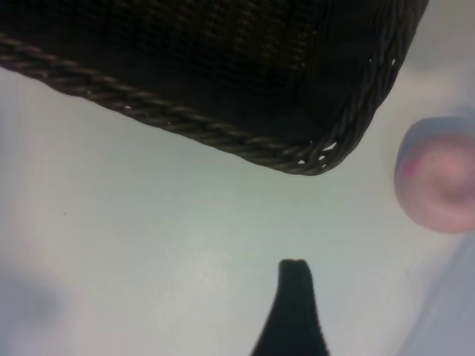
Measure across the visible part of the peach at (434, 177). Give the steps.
True size ≈ 4.9 cm
Edges: (434, 137), (434, 230)
Size in the image = 230 - 137 = 93 px
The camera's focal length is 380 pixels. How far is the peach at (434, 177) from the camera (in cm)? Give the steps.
Distance = focal length · true size / size in the image = 380 · 4.9 / 93 = 20.0 cm
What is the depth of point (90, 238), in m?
0.238
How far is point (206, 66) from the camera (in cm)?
22.1
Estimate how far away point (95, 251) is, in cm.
23.8
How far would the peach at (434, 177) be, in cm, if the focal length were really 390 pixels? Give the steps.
Distance = focal length · true size / size in the image = 390 · 4.9 / 93 = 20.5 cm
